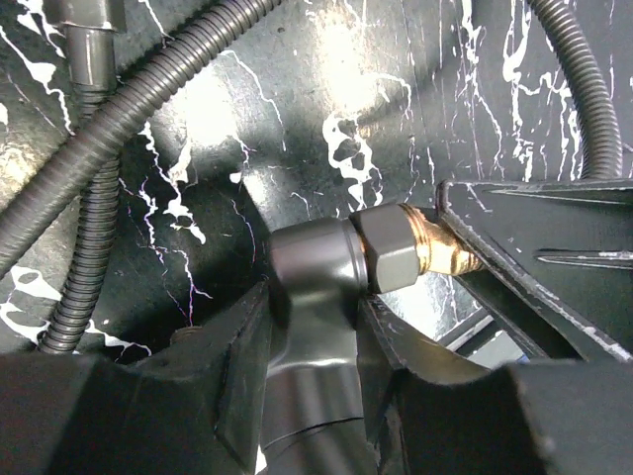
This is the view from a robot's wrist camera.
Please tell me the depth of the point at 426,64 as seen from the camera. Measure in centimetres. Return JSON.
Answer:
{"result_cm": 21.2}
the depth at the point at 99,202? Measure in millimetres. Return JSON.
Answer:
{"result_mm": 160}
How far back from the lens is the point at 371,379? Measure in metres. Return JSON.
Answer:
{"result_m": 0.104}
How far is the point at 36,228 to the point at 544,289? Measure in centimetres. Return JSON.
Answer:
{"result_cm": 17.9}
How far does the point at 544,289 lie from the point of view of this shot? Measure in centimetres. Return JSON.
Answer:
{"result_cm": 11.9}
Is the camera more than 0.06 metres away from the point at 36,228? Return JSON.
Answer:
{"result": true}
